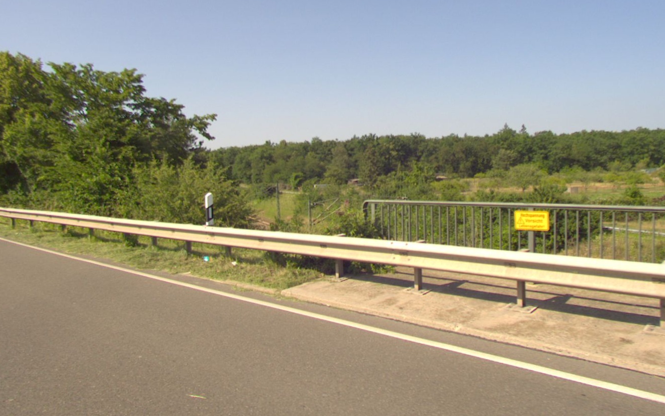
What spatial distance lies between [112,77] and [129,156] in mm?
5256

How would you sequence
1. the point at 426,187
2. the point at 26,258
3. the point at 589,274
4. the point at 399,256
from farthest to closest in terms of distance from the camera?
the point at 426,187
the point at 399,256
the point at 589,274
the point at 26,258

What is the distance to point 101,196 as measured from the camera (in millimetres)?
19067

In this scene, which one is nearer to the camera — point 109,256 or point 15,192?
point 109,256

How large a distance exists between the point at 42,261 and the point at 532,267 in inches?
1872

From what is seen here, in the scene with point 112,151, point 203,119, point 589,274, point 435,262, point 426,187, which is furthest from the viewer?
point 426,187

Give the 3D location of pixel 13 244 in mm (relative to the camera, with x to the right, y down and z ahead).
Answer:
(-8318, 913, 13342)

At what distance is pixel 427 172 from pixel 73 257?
226 feet

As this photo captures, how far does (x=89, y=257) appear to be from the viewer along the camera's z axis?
10.7 m

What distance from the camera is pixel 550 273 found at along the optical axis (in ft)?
157

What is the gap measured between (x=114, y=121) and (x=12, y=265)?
15300mm

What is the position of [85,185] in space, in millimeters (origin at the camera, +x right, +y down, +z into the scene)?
(-9413, -846, 19327)

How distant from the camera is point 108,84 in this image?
77.8 feet

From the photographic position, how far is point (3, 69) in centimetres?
2968

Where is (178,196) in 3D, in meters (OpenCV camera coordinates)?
(-4.93, -0.37, 16.26)

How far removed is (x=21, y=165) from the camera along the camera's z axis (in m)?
30.8

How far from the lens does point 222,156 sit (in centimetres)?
5502

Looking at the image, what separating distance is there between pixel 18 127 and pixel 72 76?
7678 mm

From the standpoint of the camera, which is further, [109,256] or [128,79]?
[128,79]

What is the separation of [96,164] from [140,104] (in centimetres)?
660

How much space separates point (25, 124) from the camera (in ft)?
89.6

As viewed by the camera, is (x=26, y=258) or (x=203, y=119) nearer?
(x=26, y=258)

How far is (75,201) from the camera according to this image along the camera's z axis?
64.5 ft
